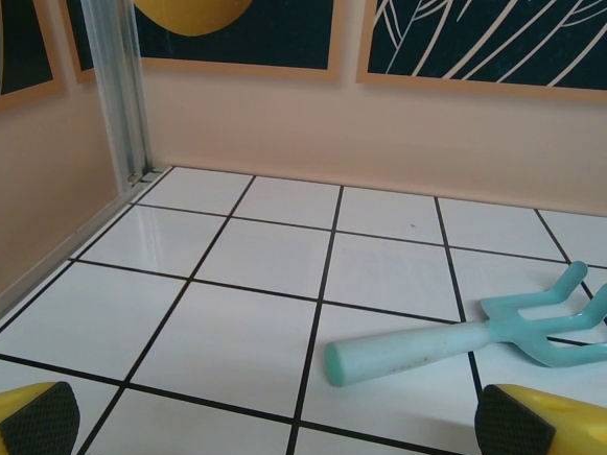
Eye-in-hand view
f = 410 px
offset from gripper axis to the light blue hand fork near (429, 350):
right by 9.1 cm; down by 8.5 cm
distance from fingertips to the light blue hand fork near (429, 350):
17.4 cm
